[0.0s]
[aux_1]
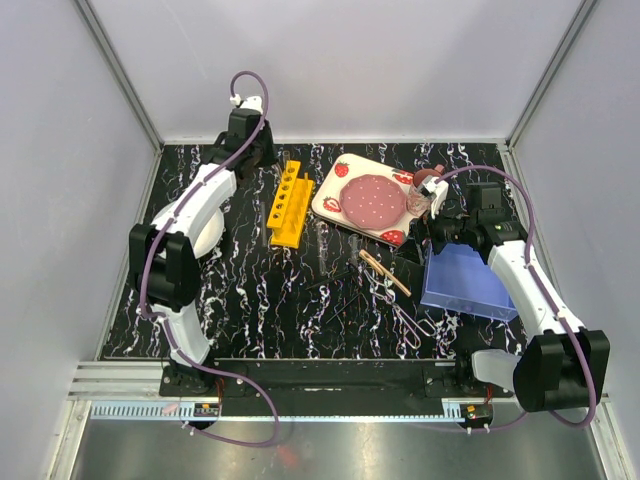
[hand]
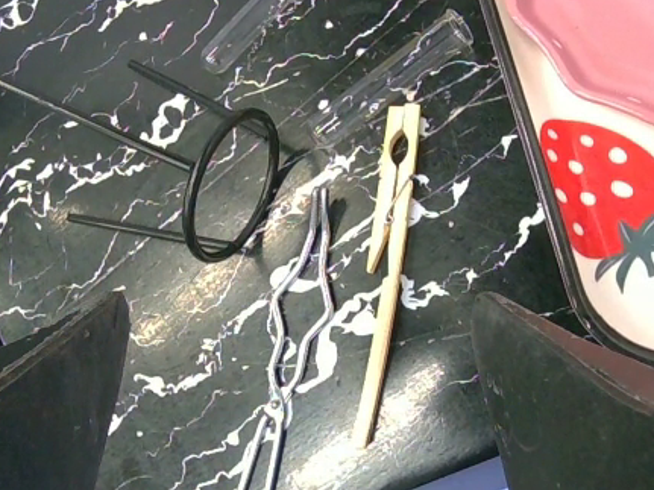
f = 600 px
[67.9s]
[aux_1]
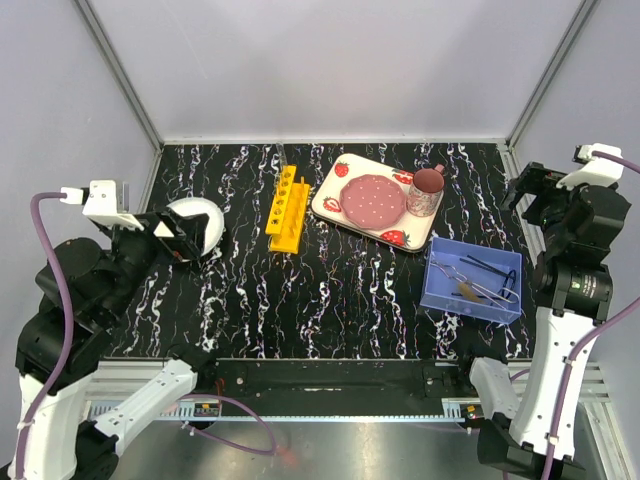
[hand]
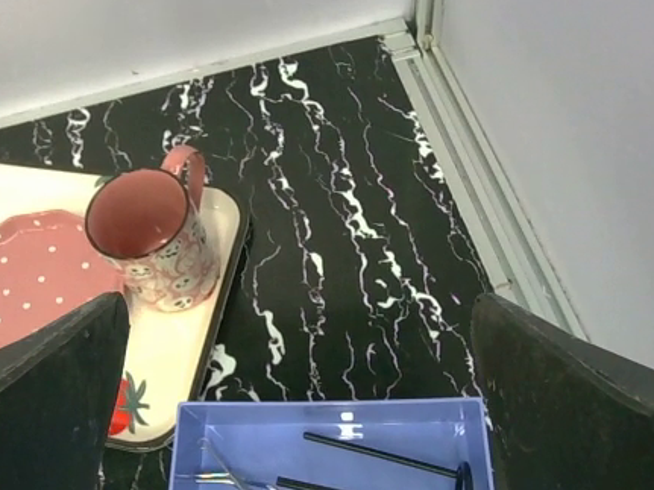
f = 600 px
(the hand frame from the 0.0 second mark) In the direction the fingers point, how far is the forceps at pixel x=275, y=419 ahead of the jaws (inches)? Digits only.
1.9

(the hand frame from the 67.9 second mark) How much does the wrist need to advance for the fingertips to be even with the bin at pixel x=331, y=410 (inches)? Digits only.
4.1

